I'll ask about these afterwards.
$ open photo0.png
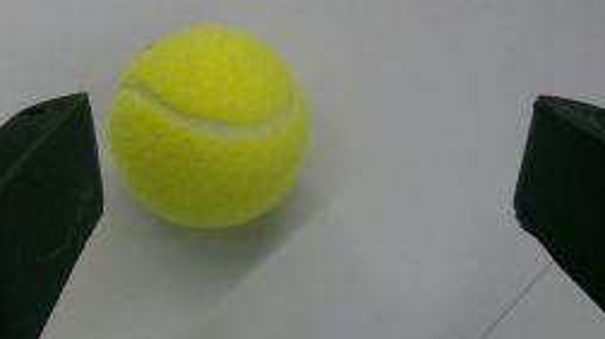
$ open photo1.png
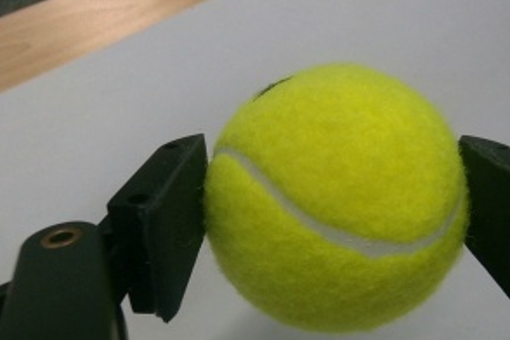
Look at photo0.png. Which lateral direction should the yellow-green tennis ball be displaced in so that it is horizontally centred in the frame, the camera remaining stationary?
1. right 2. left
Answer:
1. right
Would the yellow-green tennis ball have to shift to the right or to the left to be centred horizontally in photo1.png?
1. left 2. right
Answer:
1. left
